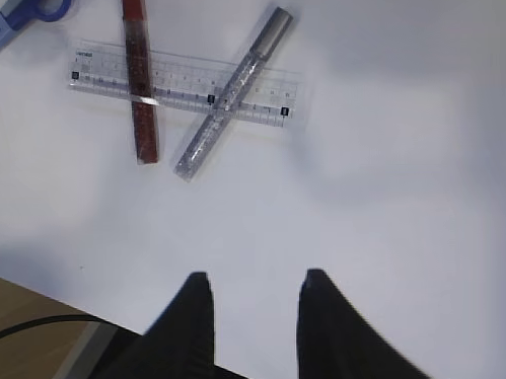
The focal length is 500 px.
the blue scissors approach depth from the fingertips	279 mm
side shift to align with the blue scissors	left by 156 mm
